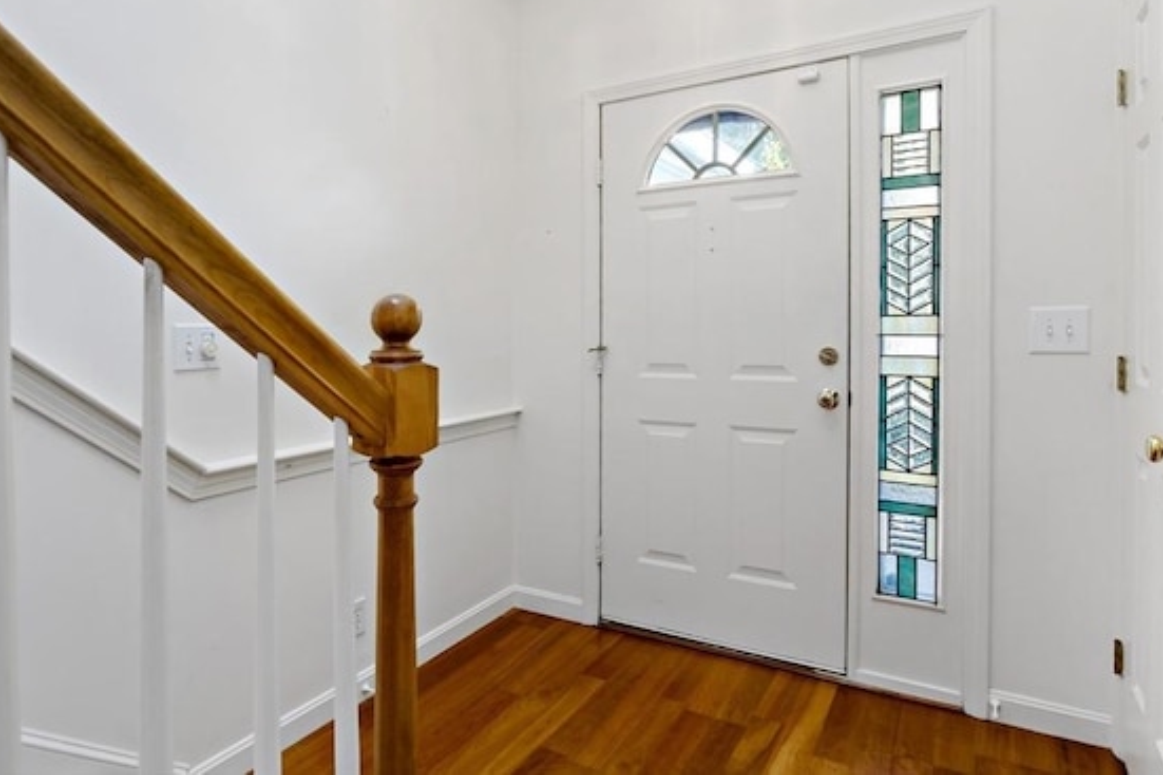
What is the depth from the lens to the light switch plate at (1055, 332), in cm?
188.8
